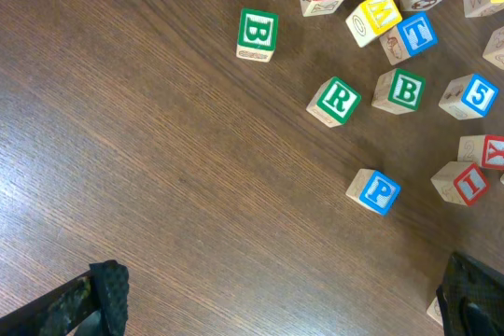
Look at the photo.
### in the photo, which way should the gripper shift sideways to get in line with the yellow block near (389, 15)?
right

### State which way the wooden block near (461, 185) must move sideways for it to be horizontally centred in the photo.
left

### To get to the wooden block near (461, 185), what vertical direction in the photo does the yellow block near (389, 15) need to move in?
down

